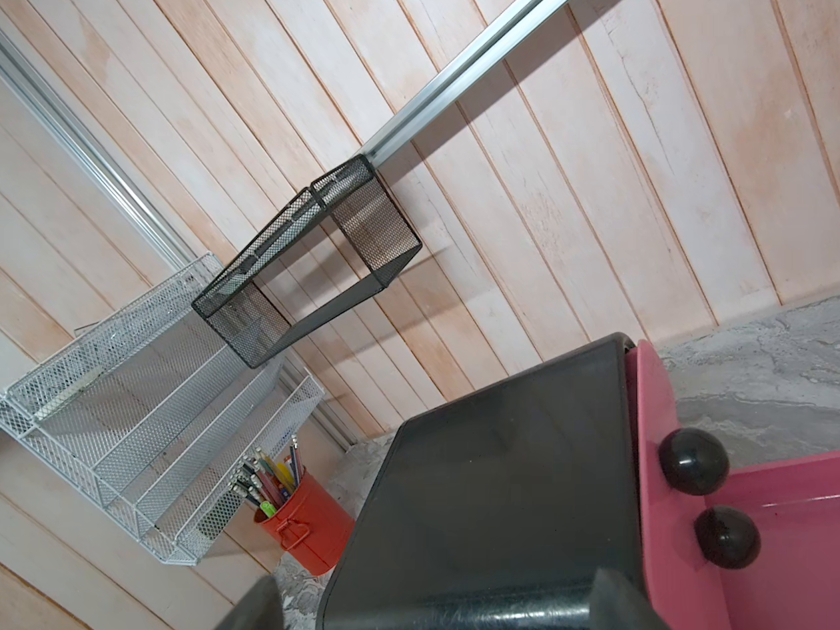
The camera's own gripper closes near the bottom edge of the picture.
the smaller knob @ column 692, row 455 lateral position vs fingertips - Right: 0.121m
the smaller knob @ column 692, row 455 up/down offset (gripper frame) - Down: 0.055m
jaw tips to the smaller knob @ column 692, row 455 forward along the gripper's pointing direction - 0.112m
